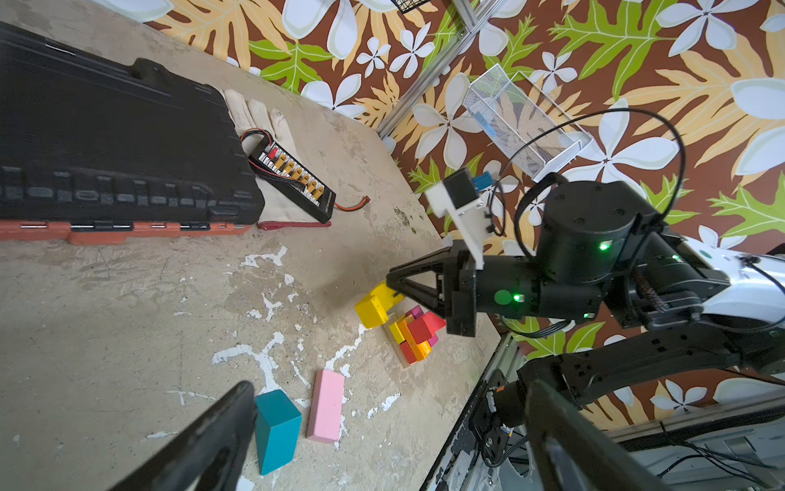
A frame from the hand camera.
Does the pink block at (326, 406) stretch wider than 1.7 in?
no
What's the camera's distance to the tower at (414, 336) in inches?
15.6 in.
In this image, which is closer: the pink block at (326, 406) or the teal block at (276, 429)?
The teal block is nearer.
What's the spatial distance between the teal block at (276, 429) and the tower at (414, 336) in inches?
Straight line: 8.3 in.
